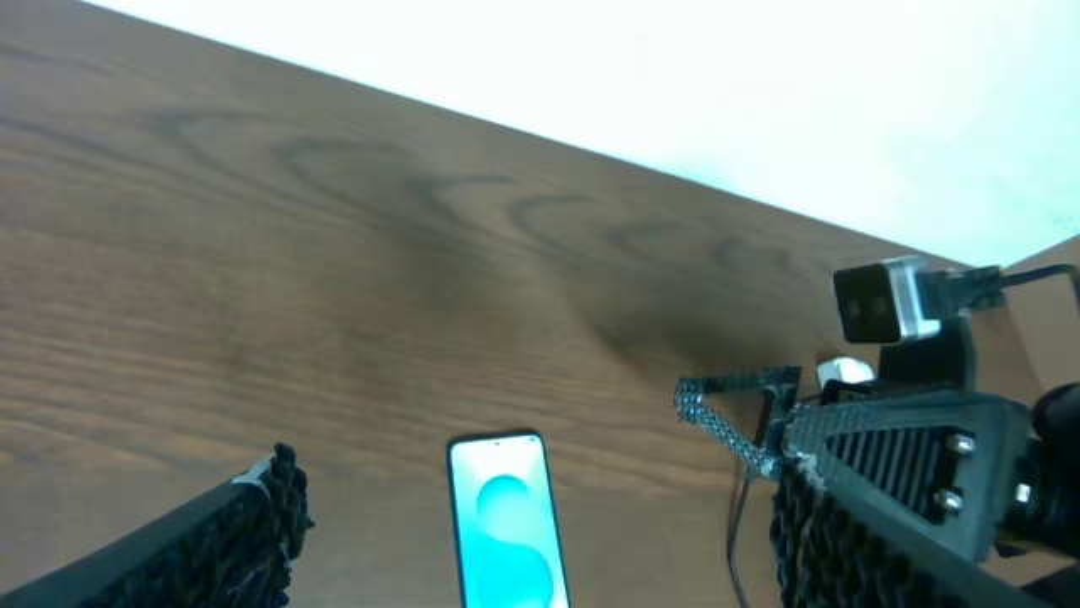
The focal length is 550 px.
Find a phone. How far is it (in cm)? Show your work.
Position in the image: (512, 573)
Opposite edges: (456, 528), (556, 517)
Size in pixels = sqrt((556 - 456)^2 + (528 - 517)^2) = 101 px
Real size ≈ 7.5 cm
Distance = focal length * real size / size in pixels = 550 * 7.5 / 101 = 40.8 cm
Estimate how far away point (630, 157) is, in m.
0.612
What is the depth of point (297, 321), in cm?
39.7
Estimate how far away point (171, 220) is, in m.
0.390
